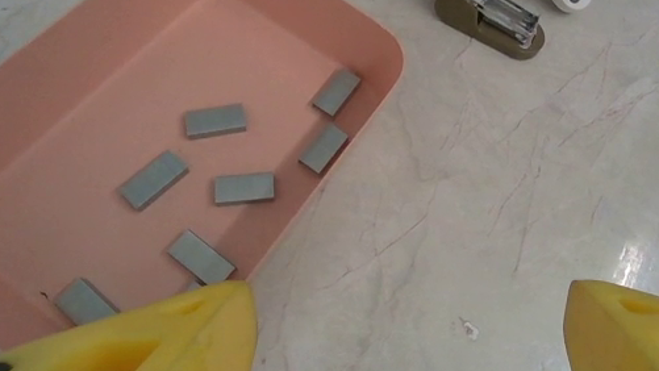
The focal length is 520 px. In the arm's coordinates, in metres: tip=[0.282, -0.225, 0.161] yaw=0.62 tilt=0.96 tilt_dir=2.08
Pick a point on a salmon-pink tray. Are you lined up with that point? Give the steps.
Salmon-pink tray: at (375, 40)
Spot straight below the gripper: (356, 358)
Gap right in the image ≈ 0.001 m
Gap up in the image ≈ 0.136 m
Image right, in the arm's axes = (cos(yaw), sin(yaw)) = (cos(0.62), sin(0.62)) = (0.814, 0.581)
Image up, in the arm's axes = (-sin(yaw), cos(yaw)) = (-0.581, 0.814)
Move = gap right * image right + gap up * image up = 0.001 * (0.814, 0.581) + 0.136 * (-0.581, 0.814) = (-0.078, 0.111) m
Goal = tip + move = (0.282, -0.225) + (-0.078, 0.111) = (0.204, -0.114) m
Distance to move = sqrt((-0.078)^2 + 0.111^2) = 0.136 m
Lined up (within 0.02 m)? 0.136 >= 0.02, so no
